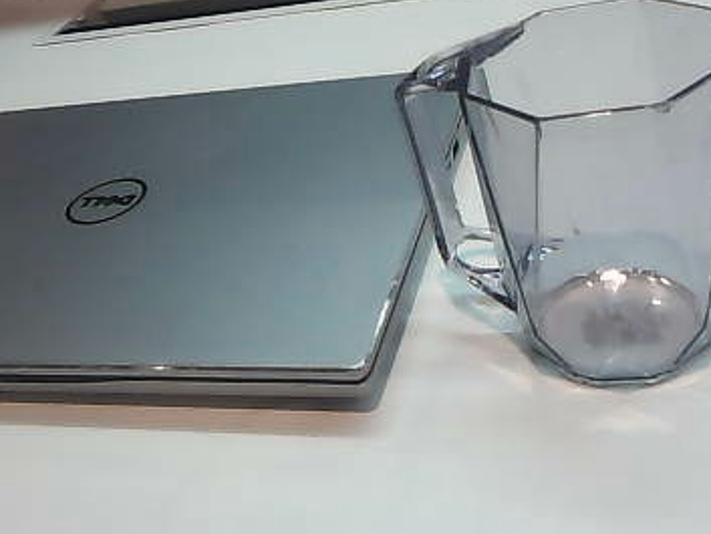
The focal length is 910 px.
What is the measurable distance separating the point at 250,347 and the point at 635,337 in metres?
0.129

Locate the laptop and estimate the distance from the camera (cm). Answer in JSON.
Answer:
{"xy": [137, 232], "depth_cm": 40.4}

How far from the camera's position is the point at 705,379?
0.944 feet

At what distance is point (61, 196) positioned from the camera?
1.485 ft

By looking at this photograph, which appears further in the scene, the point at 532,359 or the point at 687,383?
the point at 532,359

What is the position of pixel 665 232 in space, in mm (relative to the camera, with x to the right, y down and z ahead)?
(88, -10, 262)

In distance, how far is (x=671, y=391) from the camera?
287 mm

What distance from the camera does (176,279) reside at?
36.7 cm

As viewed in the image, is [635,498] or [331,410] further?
[331,410]

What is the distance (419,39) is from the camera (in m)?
0.569

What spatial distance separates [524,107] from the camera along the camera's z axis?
299 millimetres

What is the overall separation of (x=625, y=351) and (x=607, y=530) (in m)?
0.059

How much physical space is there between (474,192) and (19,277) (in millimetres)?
202

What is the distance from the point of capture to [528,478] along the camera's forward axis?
27.2 centimetres

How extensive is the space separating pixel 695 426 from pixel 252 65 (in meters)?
0.407

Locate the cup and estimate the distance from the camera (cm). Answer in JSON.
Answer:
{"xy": [611, 194], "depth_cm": 25.1}

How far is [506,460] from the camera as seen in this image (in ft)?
0.915

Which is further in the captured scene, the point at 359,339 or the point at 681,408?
the point at 359,339

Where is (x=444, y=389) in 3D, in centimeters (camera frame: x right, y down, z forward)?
(3.0, 4.1, 31.0)
